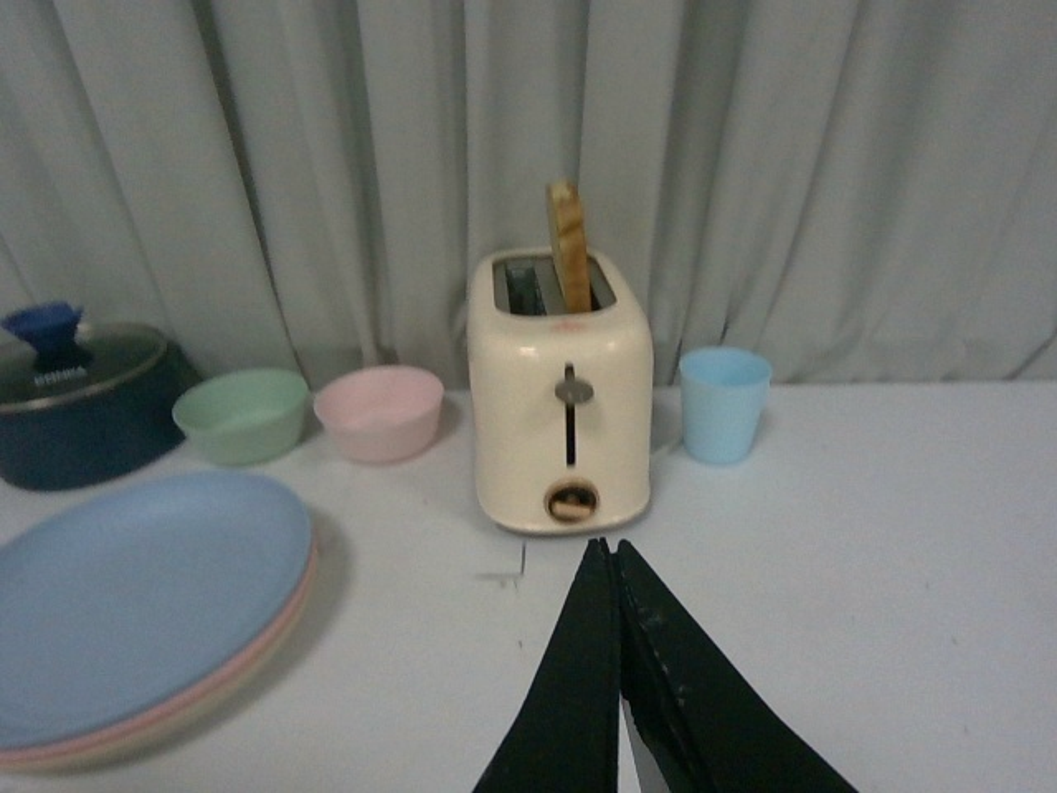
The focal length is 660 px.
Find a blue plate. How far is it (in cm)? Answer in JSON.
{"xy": [129, 593], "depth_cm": 45.1}
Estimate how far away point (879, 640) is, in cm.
40.9
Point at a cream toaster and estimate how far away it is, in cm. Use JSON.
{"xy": [559, 379], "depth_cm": 42.9}
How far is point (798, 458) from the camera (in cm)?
58.2
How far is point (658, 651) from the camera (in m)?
0.07
